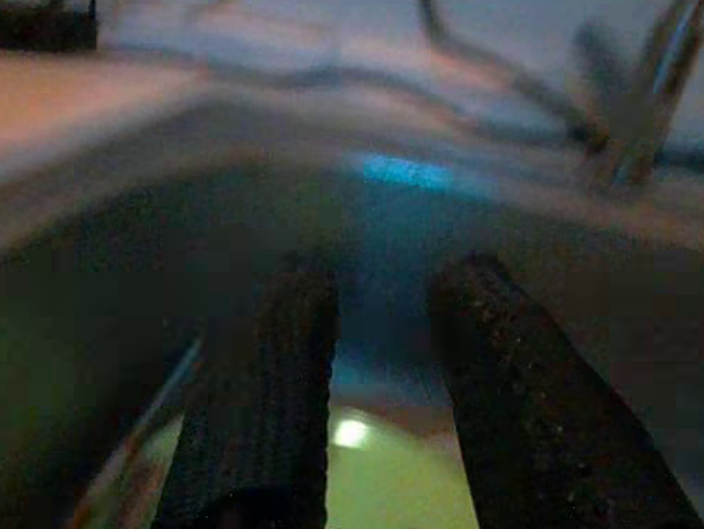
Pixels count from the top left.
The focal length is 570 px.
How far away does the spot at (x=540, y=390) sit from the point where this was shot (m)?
around 0.067 m
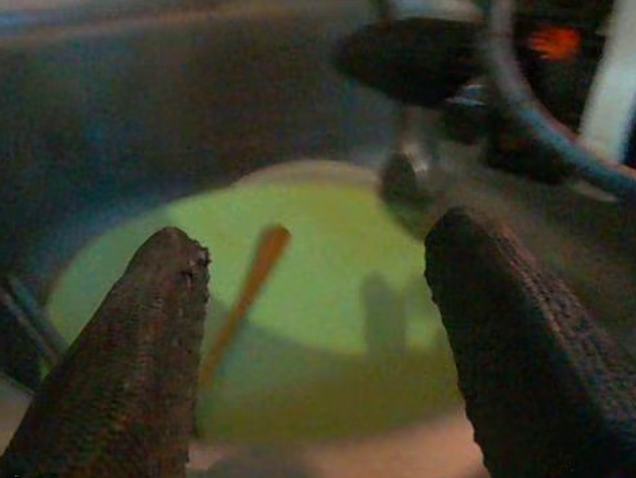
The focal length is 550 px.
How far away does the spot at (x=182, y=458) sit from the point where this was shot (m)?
around 0.077 m
